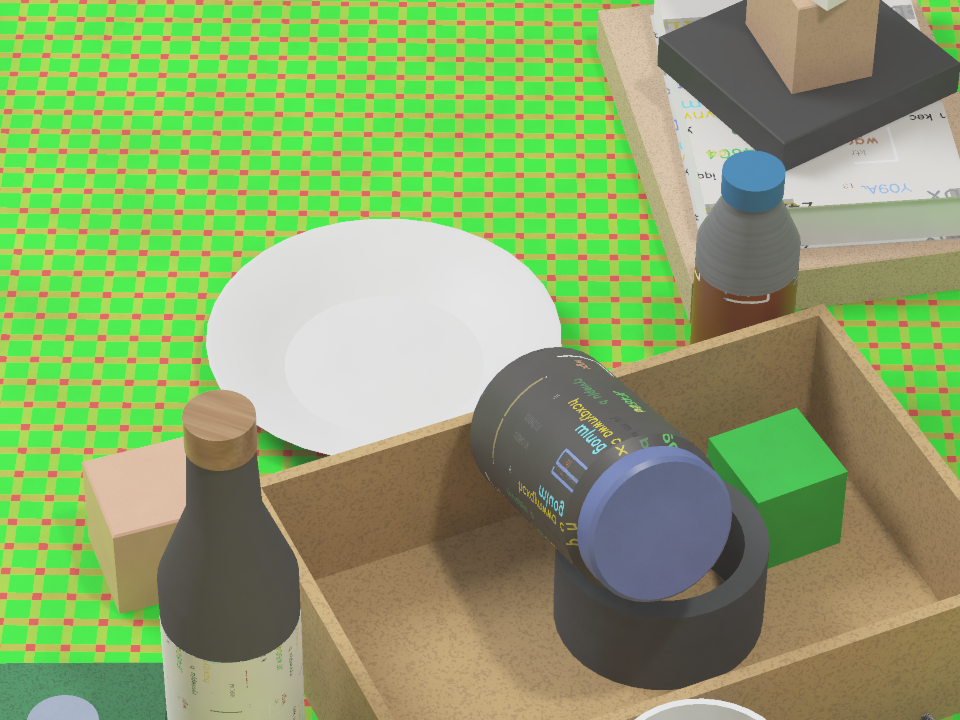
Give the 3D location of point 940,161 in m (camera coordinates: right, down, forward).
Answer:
(0.235, -0.101, 1.905)

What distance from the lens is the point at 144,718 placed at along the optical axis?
1666mm

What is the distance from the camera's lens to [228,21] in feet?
6.815

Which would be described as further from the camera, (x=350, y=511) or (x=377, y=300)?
(x=377, y=300)

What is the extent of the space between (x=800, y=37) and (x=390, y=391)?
27.4 cm

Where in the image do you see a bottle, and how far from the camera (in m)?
[228,580], 1.550 m

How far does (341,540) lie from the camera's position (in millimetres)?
1753

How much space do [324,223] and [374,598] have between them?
272 millimetres

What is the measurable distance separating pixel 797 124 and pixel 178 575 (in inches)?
19.20

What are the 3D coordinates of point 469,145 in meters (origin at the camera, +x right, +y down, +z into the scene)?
(-0.006, -0.115, 2.001)

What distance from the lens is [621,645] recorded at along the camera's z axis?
1.699 m

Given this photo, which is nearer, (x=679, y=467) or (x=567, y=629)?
(x=679, y=467)

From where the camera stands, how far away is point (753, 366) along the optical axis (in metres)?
1.798

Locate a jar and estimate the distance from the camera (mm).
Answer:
(601, 474), 1615 mm

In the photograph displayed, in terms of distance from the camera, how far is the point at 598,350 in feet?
6.182

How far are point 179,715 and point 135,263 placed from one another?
0.380 meters

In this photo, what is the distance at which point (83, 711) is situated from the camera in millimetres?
1555

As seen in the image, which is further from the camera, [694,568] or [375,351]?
[375,351]

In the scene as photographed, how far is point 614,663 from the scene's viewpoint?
1.709 m
